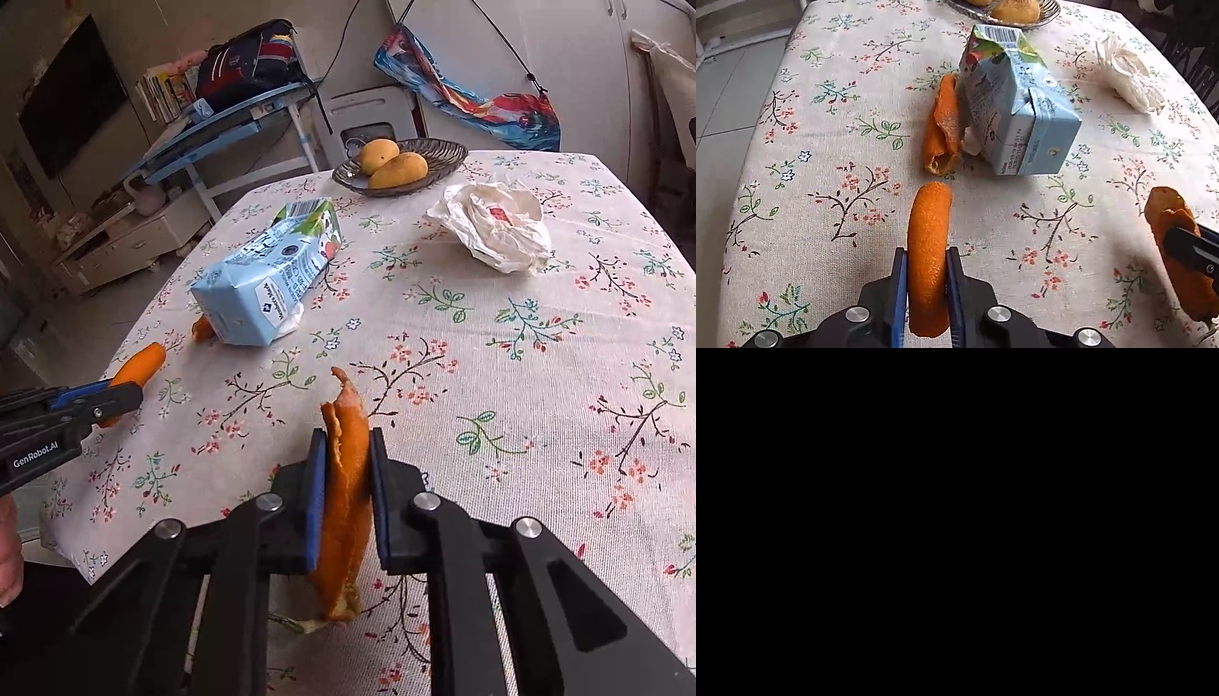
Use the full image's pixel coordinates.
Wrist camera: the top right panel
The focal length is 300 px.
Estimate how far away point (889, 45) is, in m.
0.263
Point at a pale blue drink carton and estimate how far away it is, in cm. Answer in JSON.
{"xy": [1016, 110], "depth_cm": 13.8}
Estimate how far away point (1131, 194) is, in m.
0.175
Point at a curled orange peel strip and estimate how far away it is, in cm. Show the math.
Location: (929, 254)
Endpoints: (907, 259), (945, 260)
Size in pixels = sqrt((945 - 907)^2 + (260 - 259)^2) = 38 px
Real size: about 1.4 cm
Depth = focal length * real size / size in pixels = 300 * 1.4 / 38 = 11.1 cm
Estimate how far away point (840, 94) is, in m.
0.221
